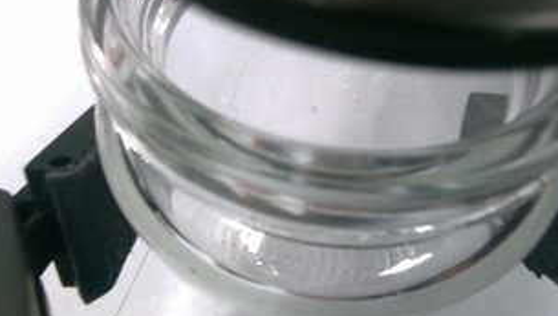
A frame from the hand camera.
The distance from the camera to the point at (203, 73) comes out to 228mm.
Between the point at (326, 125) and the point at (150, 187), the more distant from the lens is the point at (326, 125).
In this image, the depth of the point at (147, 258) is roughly 181mm.
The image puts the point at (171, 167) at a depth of 76mm.
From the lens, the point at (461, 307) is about 179mm away.
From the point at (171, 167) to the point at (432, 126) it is 184mm.
